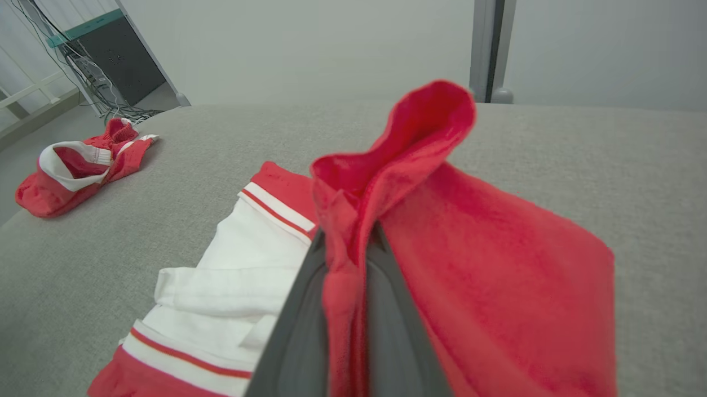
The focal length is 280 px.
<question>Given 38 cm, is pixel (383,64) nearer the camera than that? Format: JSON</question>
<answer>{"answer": false}</answer>
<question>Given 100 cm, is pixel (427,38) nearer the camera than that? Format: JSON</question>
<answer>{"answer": true}</answer>
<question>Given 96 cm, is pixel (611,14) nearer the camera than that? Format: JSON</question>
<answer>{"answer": true}</answer>
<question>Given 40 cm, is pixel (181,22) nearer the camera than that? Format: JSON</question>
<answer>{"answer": false}</answer>
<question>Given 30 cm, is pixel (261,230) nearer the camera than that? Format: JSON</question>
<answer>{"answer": true}</answer>
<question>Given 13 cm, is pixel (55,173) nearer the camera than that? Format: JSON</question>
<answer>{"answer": false}</answer>
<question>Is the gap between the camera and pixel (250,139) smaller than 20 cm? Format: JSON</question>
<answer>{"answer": false}</answer>
